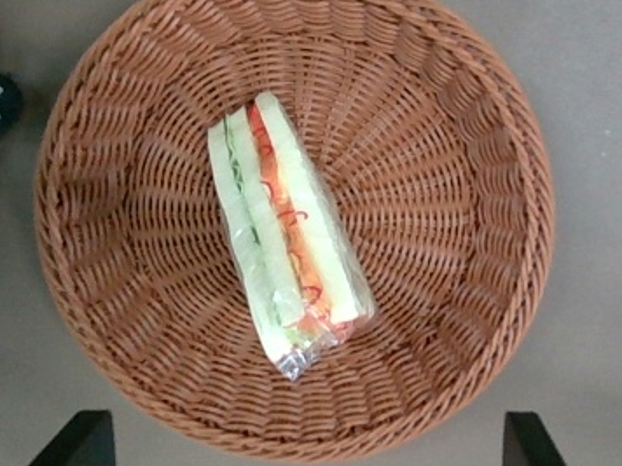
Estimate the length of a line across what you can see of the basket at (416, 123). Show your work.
True size ≈ 28.9 cm
Opposite edges: (37, 209), (552, 209)
Size in the image = 552 − 37 = 515 px
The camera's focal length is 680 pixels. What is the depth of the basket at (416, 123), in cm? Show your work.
Depth = focal length × true size ÷ size in the image = 680 × 28.9 ÷ 515 = 38.2 cm
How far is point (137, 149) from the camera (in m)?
0.42
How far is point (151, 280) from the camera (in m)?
0.44
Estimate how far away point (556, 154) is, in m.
0.42
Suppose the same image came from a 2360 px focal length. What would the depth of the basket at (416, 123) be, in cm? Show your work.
Depth = focal length × true size ÷ size in the image = 2360 × 28.9 ÷ 515 = 132.4 cm
